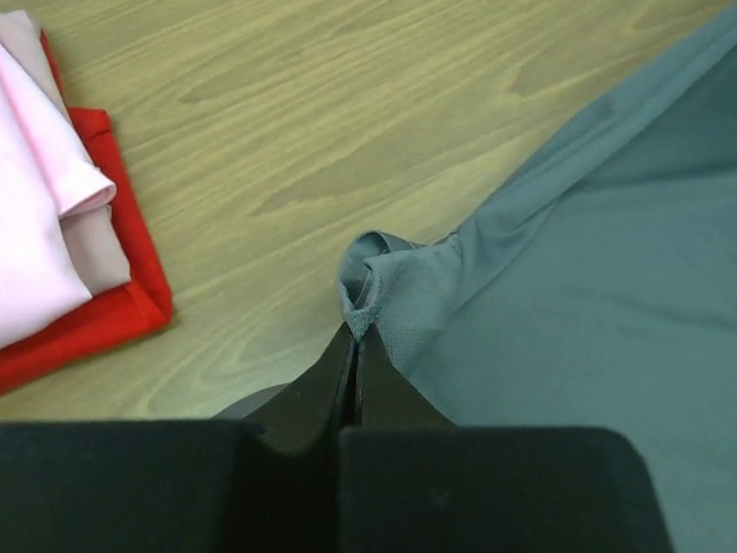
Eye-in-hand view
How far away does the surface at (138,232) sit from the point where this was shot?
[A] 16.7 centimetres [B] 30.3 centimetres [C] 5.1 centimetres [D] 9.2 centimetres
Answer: [B]
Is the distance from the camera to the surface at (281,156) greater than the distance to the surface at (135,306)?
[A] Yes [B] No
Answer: [A]
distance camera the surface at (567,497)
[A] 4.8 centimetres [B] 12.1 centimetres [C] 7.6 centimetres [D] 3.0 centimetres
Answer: [D]
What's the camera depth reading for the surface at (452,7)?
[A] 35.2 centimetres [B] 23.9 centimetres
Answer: [A]
